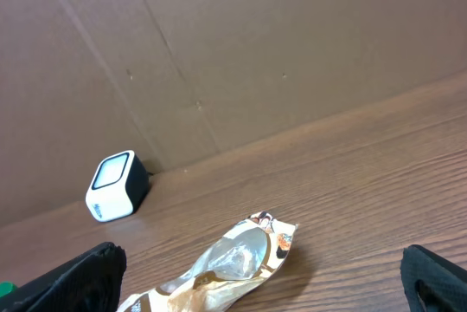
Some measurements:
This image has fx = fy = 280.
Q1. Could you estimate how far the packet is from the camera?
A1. around 271 mm

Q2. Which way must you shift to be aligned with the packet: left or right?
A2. left

